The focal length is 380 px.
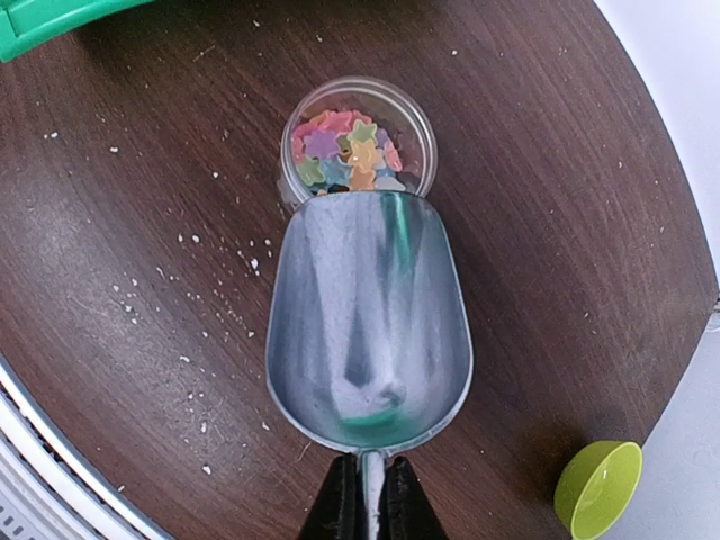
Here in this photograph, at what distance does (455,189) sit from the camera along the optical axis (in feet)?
0.90

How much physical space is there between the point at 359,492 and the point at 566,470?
0.34 m

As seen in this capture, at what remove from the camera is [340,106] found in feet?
0.67

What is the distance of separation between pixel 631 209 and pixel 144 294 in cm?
46.1

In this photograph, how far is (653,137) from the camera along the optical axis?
0.37 m

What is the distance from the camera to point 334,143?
20.8cm

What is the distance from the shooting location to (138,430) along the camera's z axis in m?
0.20

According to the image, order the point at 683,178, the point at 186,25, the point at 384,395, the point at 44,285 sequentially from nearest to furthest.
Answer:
the point at 384,395, the point at 44,285, the point at 186,25, the point at 683,178

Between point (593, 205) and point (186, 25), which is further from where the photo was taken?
point (593, 205)

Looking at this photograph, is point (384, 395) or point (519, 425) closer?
point (384, 395)

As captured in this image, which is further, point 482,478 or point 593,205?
point 593,205

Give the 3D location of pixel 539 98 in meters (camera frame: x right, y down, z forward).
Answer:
(0.161, -0.157, 0.306)

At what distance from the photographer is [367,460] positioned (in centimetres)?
7.9

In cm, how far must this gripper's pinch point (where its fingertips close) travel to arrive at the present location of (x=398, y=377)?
2.7

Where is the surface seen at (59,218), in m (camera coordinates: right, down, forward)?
(-0.197, -0.031, 0.189)

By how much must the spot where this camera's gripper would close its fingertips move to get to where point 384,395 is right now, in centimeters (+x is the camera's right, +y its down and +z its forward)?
(0.3, -2.2, 0.0)

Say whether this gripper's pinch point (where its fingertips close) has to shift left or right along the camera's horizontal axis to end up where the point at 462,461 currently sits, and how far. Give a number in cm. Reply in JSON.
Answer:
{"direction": "right", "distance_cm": 7.8}

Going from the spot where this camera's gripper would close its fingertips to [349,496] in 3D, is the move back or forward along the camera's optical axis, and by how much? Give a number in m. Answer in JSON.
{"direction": "back", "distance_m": 0.021}

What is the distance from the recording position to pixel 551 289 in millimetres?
306

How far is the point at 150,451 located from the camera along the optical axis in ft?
0.68

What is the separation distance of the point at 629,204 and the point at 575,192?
3.90 inches

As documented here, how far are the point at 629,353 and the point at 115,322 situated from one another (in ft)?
1.57

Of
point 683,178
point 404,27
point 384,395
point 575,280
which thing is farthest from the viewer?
point 683,178

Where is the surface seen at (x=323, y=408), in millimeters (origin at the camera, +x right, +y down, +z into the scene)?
(-11, 35, 91)

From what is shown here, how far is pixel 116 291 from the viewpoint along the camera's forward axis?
0.20m

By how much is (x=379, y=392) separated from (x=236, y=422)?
0.571 ft

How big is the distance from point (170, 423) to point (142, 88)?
0.727 feet
